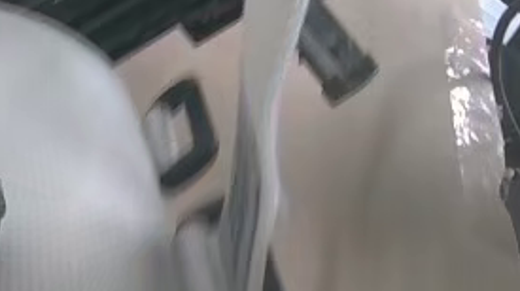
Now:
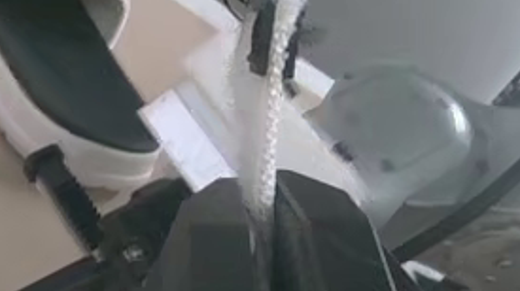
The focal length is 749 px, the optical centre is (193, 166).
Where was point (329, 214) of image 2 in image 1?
on the gripper
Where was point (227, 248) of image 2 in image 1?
on the gripper
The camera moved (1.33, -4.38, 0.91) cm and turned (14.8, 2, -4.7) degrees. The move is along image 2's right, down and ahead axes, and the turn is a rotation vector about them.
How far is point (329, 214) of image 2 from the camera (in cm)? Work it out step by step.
Match in image 1: it moves with the camera, so can't triangulate
Estimated depth: about 7.8 cm
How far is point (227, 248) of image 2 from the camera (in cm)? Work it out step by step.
Match in image 1: it moves with the camera, so can't triangulate
Estimated depth: about 7.1 cm
